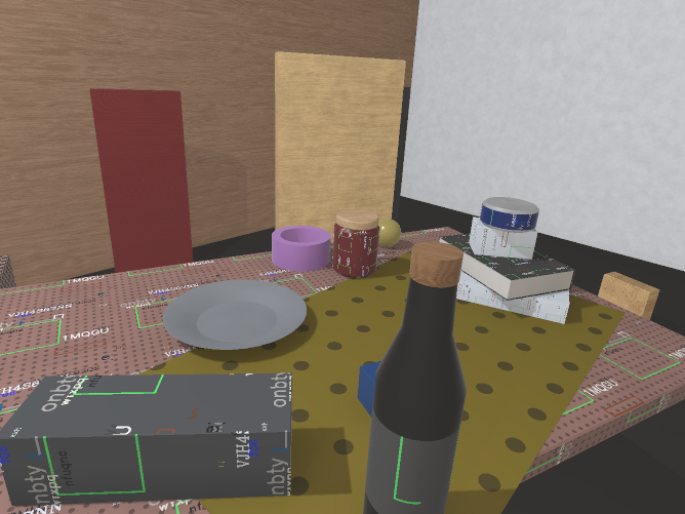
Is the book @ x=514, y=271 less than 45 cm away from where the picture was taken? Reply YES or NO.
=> NO.
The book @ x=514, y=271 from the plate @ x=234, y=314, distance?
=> Around 40.9 cm.
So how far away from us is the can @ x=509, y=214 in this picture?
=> Around 67.4 cm.
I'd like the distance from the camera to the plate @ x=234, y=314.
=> Around 63.4 cm.
